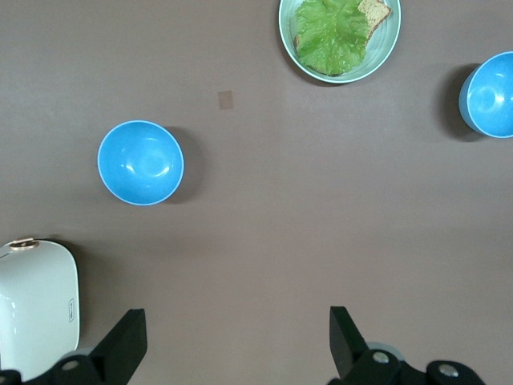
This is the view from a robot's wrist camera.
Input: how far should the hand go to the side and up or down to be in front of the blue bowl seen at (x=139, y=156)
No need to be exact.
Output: 19 centimetres left and 10 centimetres up
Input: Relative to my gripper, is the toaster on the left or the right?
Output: left
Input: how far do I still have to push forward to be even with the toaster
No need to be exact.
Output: ~28 centimetres
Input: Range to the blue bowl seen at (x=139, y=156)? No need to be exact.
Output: ~53 centimetres
